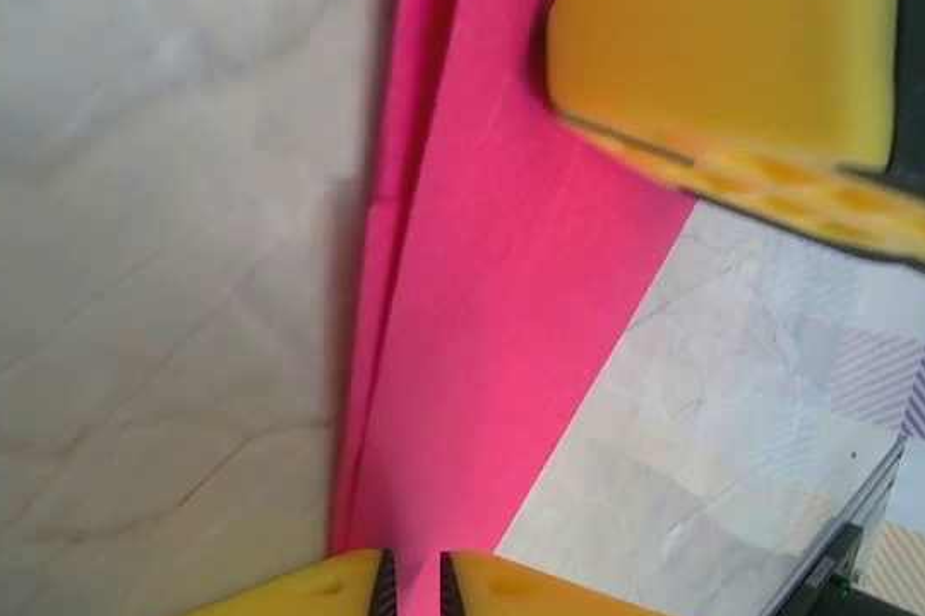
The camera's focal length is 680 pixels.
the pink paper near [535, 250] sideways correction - 18 mm to the right
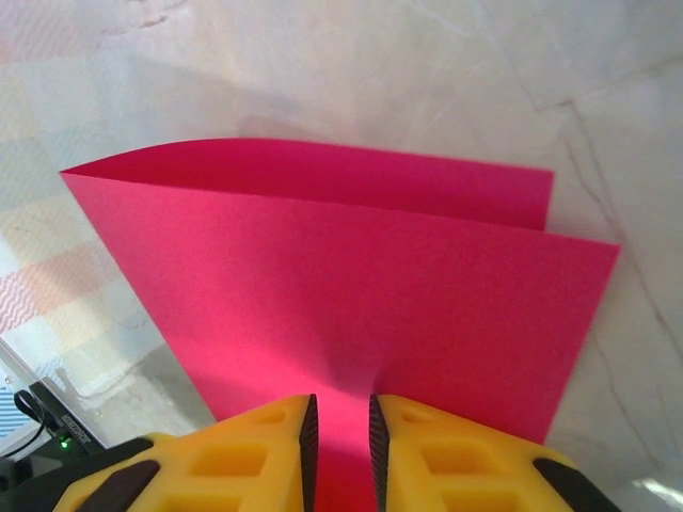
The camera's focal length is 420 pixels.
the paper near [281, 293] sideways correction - 13 mm to the left
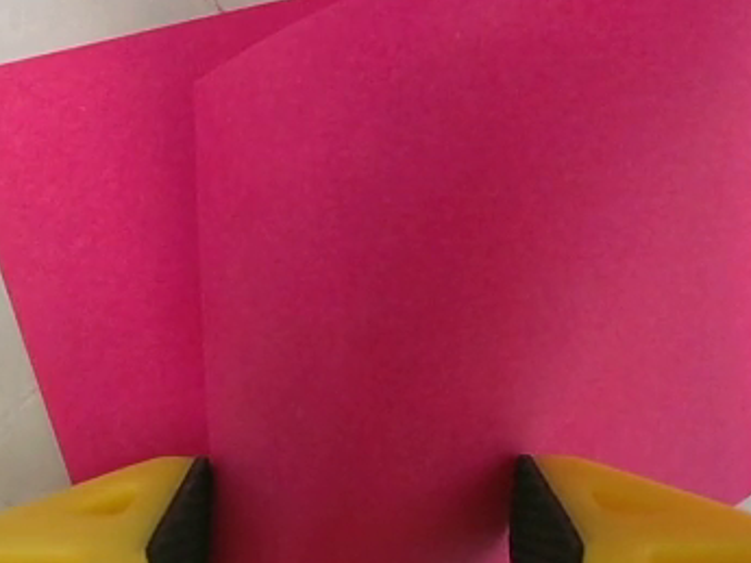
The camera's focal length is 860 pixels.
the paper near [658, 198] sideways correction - 42 mm to the right
